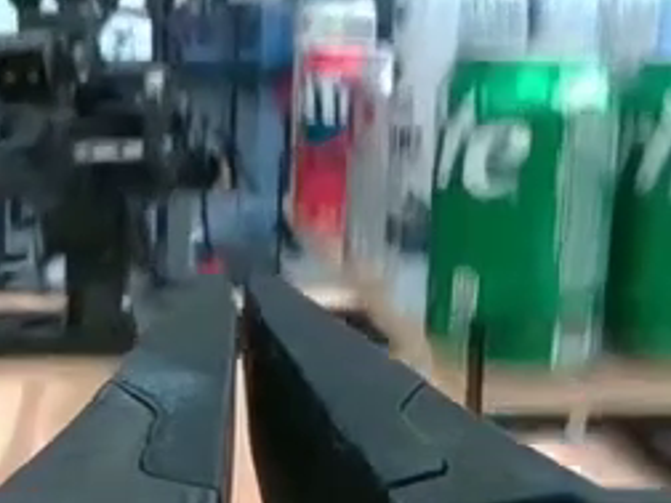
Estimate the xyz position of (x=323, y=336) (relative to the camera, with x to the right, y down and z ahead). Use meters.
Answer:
(-0.002, 0.008, 0.087)

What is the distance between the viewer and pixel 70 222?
71.5 centimetres

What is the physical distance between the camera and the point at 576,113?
0.316 meters

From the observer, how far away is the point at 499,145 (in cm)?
31.9

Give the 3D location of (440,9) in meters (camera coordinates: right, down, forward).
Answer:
(0.043, -0.102, 0.369)

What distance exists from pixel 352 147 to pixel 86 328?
0.370 metres

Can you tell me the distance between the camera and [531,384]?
33.4cm

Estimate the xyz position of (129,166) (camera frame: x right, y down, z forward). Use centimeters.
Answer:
(-15.0, -6.2, 61.2)

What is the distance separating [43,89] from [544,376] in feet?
1.305

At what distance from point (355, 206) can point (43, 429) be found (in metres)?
0.293

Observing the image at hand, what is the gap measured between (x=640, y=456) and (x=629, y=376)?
30.4 cm

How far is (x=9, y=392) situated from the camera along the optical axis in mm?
655

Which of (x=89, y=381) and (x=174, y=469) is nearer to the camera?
(x=174, y=469)

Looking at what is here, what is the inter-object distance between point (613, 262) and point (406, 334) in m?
0.095

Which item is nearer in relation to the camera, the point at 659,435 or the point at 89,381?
the point at 659,435

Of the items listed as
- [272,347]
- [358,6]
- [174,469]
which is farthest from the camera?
[358,6]

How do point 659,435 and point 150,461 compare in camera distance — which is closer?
point 150,461

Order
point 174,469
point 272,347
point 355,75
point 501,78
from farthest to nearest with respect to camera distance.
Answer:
point 355,75 → point 501,78 → point 272,347 → point 174,469

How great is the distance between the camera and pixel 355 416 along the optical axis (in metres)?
0.072

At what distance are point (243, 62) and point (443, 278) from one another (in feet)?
13.385

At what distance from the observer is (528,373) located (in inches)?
13.21

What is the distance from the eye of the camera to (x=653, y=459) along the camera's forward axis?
2.032 feet

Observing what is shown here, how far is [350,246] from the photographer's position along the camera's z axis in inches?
18.72
